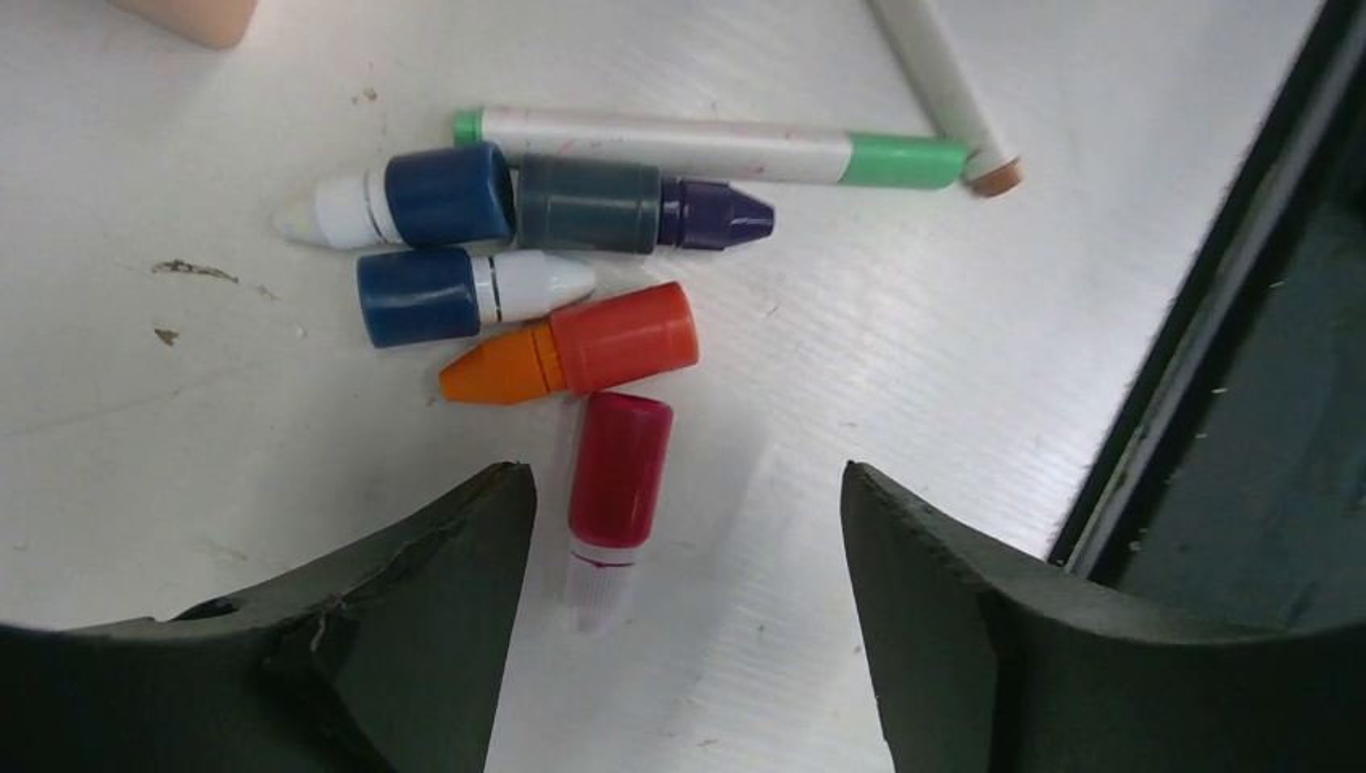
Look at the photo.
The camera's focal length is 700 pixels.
**So that the arms' paths don't cross, which object should the left-hand arm in the image handle, the green cap seen at column 894, row 160 or the orange bottle seen at column 609, row 342?**
the orange bottle

**If a tool sweeps the green cap seen at column 894, row 160 rightward in the camera image, does the green cap seen at column 894, row 160 get closer to the orange bottle seen at column 609, row 342?**
no

**Would a line sliding down from the top of the photo reach the orange bottle seen at column 609, row 342 before the purple-capped marker seen at column 595, row 205?**
no

